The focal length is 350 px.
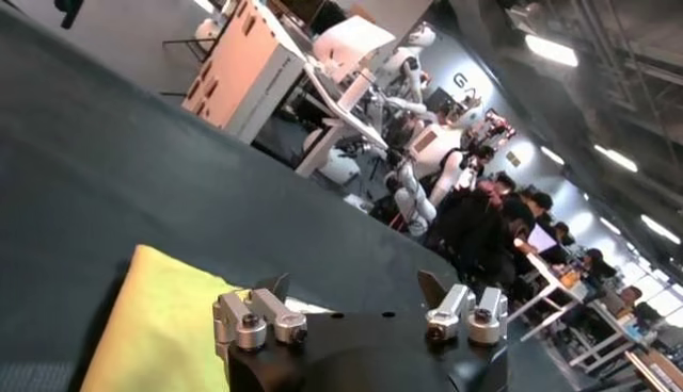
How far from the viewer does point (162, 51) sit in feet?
9.354

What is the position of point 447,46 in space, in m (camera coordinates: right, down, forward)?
(2.222, -3.167, 7.329)

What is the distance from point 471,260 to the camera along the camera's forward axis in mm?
3232

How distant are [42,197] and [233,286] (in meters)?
0.173

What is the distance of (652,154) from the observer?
203.47 inches

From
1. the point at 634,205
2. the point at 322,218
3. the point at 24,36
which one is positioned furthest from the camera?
the point at 634,205

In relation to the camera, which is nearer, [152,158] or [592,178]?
[152,158]

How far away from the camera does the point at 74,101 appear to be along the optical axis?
37.9 cm

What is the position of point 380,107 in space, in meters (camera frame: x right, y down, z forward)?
(0.319, -0.746, 2.905)

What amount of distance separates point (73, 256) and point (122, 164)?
132 mm

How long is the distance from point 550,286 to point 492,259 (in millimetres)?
583

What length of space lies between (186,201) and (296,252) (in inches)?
6.05

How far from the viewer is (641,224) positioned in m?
5.249

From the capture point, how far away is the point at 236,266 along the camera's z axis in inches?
14.66

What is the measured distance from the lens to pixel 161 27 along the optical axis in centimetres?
324.4

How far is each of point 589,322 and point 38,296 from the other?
502.0 centimetres

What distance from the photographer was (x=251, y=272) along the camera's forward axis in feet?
1.256

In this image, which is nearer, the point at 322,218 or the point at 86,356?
the point at 86,356

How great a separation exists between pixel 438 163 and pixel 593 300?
3205 millimetres

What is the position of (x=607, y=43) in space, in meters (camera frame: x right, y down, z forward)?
(3.692, -2.137, 4.819)

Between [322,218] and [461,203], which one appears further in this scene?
[461,203]

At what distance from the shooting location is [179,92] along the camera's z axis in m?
2.538

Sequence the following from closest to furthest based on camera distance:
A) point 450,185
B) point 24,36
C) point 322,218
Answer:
point 24,36, point 322,218, point 450,185
